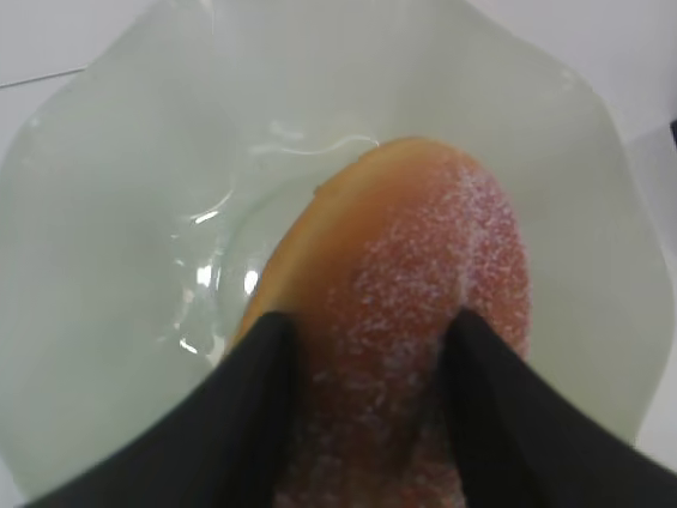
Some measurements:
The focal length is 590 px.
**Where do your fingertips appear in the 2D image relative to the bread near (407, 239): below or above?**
below

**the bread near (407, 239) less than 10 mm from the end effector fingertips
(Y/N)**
N

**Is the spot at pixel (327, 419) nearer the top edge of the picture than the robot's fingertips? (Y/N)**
N

